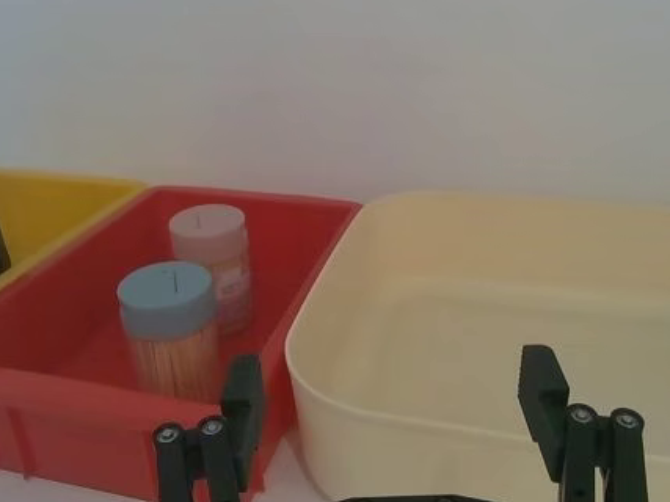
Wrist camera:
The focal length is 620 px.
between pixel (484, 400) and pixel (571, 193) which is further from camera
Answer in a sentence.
Pixel (571, 193) is further.
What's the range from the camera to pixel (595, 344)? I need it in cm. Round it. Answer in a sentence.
Pixel (595, 344) sits about 41 centimeters away.
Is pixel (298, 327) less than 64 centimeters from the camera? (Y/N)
Y
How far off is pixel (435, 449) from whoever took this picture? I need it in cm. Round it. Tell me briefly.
Estimated at 25 centimeters.
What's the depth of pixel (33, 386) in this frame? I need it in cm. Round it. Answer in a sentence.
It's roughly 29 centimeters from the lens.
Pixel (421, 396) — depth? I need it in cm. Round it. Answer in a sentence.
That's 38 centimeters.
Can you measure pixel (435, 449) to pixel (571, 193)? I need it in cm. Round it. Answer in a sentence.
I'd say 31 centimeters.
